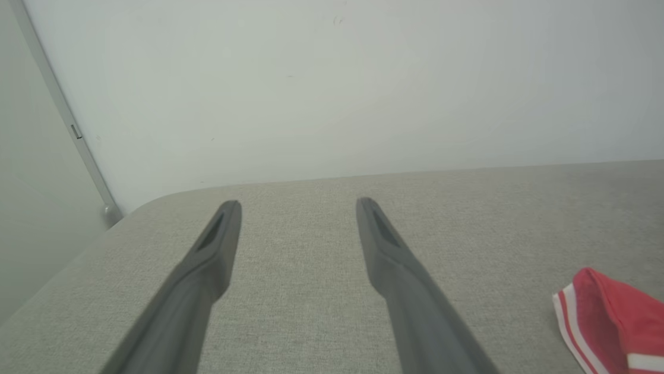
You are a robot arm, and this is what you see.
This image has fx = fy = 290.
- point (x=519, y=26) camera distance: 555mm.
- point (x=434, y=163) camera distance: 692mm.
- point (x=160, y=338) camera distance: 59mm.
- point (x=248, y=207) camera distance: 440mm.
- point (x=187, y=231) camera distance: 394mm.
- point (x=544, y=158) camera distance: 672mm.
